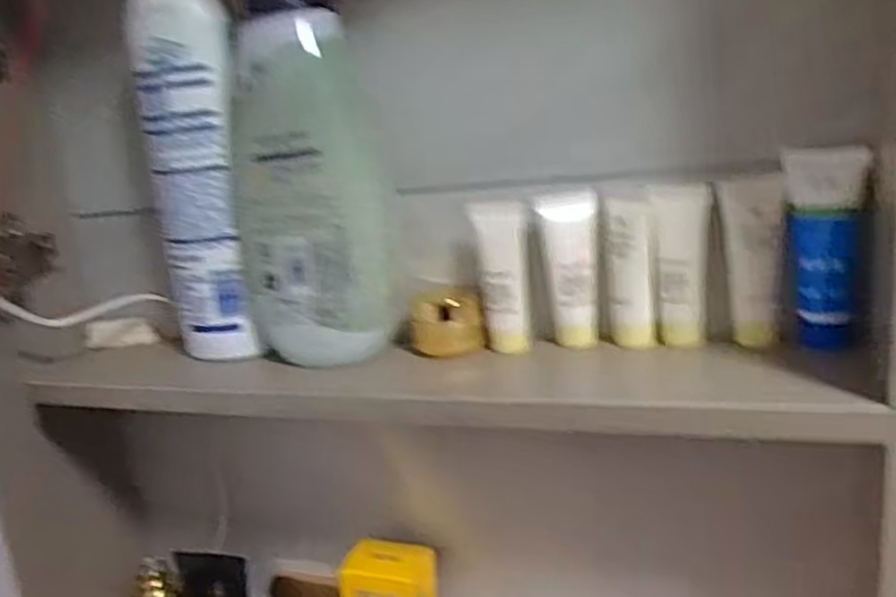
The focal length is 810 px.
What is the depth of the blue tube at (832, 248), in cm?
40.1
